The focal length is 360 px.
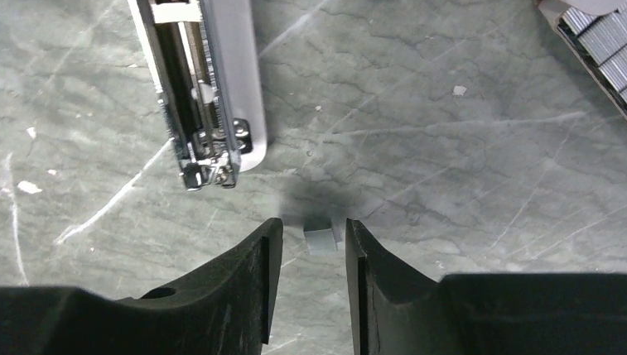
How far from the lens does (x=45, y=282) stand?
0.613ft

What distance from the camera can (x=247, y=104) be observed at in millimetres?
115

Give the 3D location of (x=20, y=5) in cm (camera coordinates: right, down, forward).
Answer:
(-8.7, -5.1, 11.0)

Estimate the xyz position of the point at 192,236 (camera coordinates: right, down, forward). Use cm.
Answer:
(-5.4, 2.7, 16.4)

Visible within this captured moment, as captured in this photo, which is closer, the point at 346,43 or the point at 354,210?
the point at 346,43

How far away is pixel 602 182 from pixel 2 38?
220 mm

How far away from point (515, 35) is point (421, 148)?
0.047 meters

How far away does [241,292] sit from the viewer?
0.274 ft

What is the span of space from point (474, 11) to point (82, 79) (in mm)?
128

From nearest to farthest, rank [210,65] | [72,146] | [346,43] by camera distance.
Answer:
[210,65]
[346,43]
[72,146]

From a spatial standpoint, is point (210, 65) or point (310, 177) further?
point (310, 177)

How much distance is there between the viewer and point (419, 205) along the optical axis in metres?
0.149

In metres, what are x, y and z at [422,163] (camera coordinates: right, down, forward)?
(0.042, -0.005, 0.137)

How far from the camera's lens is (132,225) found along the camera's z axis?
16.1 centimetres

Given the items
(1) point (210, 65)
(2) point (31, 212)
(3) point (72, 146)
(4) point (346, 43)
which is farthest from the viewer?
(2) point (31, 212)

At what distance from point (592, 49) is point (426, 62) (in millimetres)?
48

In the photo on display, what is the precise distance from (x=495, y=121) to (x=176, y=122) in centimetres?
10.6

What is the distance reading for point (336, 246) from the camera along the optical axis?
0.162 metres

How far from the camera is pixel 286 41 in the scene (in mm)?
113

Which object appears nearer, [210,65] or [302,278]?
[210,65]

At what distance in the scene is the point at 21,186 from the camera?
15.0 centimetres

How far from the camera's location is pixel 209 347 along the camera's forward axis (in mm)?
61

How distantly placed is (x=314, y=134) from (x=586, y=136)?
0.101 metres
